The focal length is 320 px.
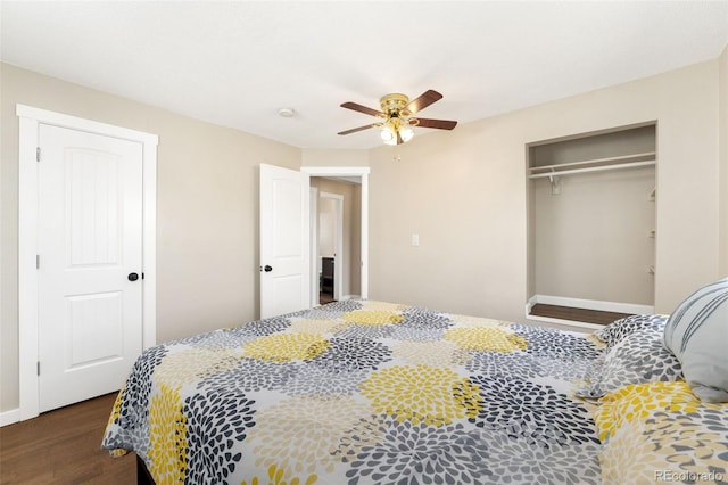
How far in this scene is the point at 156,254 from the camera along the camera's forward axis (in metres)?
2.84

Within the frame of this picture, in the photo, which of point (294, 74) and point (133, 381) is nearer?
point (133, 381)

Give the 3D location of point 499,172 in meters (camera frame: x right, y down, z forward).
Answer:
(1.29, -0.67, 3.07)

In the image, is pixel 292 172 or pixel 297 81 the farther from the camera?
pixel 292 172

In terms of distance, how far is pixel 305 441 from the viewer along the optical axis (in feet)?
2.86

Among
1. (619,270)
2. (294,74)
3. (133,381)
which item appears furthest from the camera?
(619,270)

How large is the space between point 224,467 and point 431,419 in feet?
1.97

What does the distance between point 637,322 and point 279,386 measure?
4.94 feet

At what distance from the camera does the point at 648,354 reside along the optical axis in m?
1.05

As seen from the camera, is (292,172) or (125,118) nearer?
(125,118)

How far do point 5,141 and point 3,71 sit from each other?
1.54ft

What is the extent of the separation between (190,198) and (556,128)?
3.36 meters

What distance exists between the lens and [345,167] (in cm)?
404

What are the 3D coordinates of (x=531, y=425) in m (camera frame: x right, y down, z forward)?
(0.48, 0.53, 0.93)

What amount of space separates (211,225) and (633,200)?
4334 millimetres

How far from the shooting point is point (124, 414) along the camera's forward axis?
1.45 metres

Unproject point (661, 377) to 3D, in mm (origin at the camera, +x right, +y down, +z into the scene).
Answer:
(888, 402, 962)

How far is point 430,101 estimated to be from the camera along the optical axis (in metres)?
2.07

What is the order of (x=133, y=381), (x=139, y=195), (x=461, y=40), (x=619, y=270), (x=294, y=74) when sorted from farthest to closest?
(x=619, y=270) → (x=139, y=195) → (x=294, y=74) → (x=461, y=40) → (x=133, y=381)

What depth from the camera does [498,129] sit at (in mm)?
3051

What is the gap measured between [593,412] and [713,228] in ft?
6.79

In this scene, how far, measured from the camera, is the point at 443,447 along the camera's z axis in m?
0.84

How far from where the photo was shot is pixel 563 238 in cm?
378
